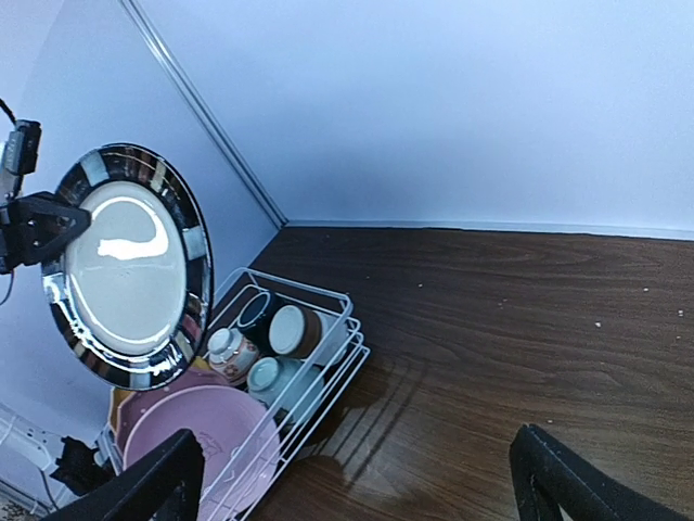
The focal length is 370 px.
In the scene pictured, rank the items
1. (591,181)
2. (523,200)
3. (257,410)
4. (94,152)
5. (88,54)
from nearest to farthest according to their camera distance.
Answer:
(94,152) → (257,410) → (591,181) → (523,200) → (88,54)

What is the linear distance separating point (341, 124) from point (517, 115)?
1.058 ft

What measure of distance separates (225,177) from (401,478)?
804mm

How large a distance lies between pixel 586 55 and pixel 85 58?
0.939 metres

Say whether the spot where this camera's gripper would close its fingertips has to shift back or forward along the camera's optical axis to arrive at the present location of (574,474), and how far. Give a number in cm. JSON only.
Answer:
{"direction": "back", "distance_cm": 3.1}

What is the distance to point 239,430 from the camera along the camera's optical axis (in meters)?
0.401

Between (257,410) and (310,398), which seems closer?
(257,410)

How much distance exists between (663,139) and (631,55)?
0.117 m

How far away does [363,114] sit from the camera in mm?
603

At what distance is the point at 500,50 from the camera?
0.396 metres

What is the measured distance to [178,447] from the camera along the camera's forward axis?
0.261 feet

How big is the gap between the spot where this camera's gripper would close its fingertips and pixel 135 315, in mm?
286

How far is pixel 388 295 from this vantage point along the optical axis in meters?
0.593

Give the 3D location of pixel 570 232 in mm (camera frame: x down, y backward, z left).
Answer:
(-39, -498, -337)

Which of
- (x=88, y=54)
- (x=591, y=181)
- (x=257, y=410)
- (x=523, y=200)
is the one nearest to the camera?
(x=257, y=410)

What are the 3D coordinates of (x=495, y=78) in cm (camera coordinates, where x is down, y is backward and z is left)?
(-24.2, -43.0, -19.2)

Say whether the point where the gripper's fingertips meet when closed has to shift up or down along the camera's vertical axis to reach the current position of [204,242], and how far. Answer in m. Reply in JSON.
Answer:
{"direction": "up", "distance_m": 0.066}

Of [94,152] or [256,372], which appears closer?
[94,152]

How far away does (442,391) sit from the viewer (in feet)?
1.388

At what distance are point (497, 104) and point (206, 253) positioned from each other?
424mm

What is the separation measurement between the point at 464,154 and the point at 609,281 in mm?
294

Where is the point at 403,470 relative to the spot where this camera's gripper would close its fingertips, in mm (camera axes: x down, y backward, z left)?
(186, -276, -57)

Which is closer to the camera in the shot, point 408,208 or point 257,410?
point 257,410

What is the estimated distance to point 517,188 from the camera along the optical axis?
0.537 m

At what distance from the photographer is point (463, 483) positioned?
0.325 m

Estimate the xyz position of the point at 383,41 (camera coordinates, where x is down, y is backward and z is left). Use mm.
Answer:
(-319, -478, -46)

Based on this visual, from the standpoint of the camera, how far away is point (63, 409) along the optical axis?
0.603 m
